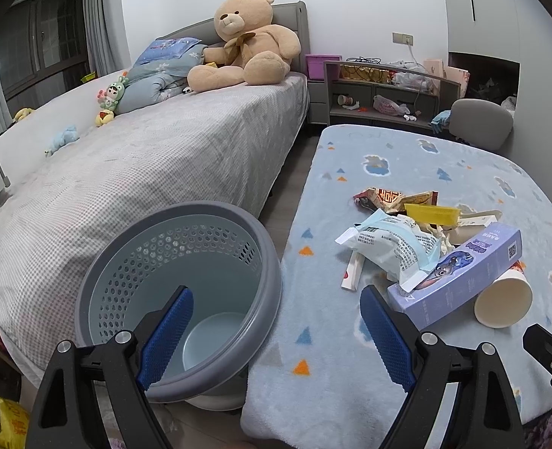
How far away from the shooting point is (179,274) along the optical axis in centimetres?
37.5

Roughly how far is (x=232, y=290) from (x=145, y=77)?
5.296ft

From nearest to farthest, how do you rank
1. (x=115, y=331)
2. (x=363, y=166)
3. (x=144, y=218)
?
(x=115, y=331) → (x=144, y=218) → (x=363, y=166)

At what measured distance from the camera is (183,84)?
1342 mm

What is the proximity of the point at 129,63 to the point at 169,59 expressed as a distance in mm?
765

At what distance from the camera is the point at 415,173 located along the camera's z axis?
38.2 cm

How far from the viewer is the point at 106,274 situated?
267 mm

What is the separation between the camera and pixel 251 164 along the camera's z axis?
2.428 feet

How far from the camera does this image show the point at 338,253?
26.0 cm

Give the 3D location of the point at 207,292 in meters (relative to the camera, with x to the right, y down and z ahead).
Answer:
(-0.128, 0.125, 0.406)

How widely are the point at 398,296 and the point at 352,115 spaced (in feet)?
4.119

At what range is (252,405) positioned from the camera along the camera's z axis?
0.483ft

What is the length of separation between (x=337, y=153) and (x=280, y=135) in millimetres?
600

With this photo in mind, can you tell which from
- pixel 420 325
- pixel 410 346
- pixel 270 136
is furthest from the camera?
pixel 270 136

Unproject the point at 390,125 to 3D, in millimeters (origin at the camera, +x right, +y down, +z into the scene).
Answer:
(665, -582, 1159)

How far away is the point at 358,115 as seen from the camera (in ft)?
3.801

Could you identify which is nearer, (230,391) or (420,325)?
(420,325)

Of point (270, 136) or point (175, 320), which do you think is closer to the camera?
point (175, 320)

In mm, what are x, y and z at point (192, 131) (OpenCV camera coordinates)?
(-200, -223, 502)

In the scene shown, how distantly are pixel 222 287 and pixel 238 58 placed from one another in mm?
1488

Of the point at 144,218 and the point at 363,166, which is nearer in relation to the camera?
the point at 144,218

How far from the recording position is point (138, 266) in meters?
0.323

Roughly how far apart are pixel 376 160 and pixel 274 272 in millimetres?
340
